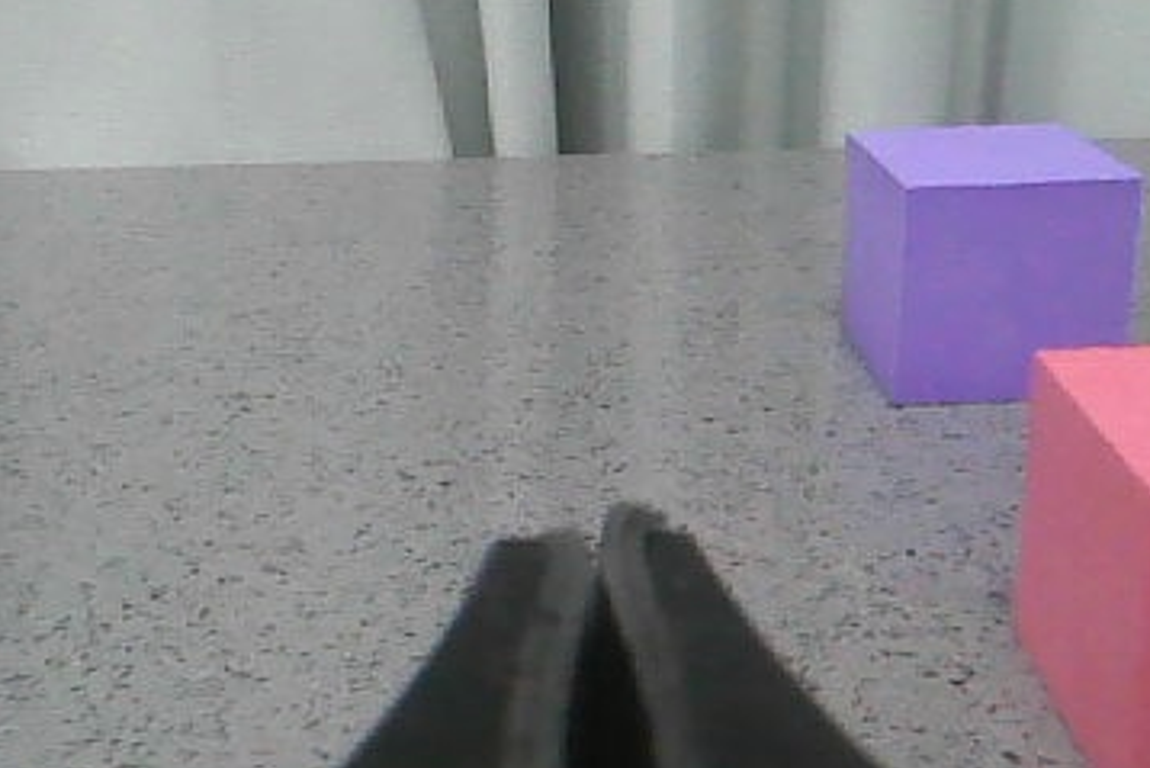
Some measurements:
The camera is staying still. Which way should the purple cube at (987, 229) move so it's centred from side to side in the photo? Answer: left
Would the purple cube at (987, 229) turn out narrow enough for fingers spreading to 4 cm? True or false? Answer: false
